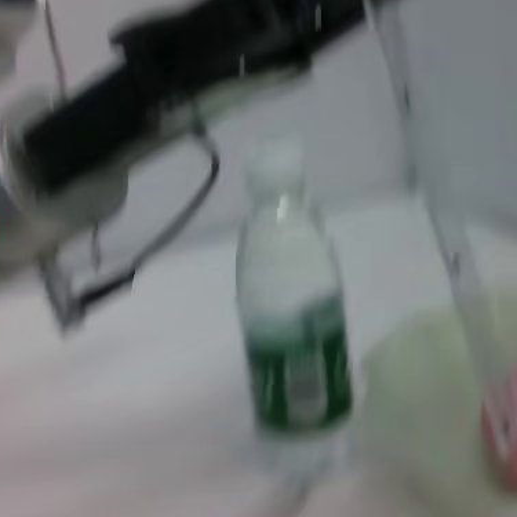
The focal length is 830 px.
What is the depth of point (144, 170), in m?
0.86
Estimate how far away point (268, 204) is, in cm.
44.3
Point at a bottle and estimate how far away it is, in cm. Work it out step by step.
Pixel: (288, 286)
Edge pixels: (276, 141), (306, 475)
Size in pixels = √((306 − 276)² + (475 − 141)²) = 335 px
Actual size ≈ 18.6 cm
Depth = focal length × actual size / size in pixels = 830 × 18.6 / 335 = 46.1 cm
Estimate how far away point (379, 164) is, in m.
0.96
